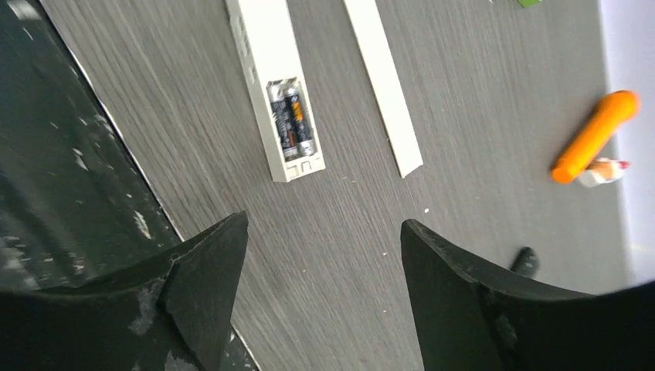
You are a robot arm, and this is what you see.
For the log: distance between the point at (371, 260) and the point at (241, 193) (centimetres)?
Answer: 12.3 centimetres
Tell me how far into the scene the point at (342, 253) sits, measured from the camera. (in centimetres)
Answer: 25.4 centimetres
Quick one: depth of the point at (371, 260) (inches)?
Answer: 10.7 inches
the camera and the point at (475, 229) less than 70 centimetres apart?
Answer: Yep
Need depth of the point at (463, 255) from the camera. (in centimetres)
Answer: 9.8 centimetres
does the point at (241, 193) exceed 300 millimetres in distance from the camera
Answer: Nope
